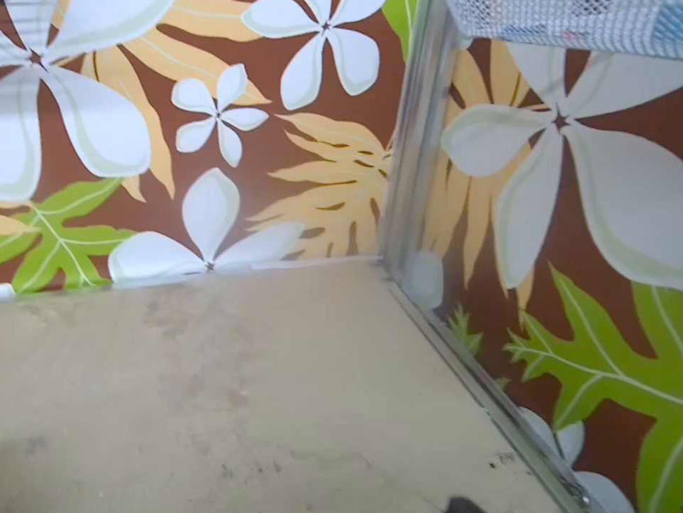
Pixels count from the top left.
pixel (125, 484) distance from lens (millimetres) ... 299
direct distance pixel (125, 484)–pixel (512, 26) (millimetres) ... 338
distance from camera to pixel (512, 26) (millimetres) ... 275
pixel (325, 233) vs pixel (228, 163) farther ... pixel (325, 233)
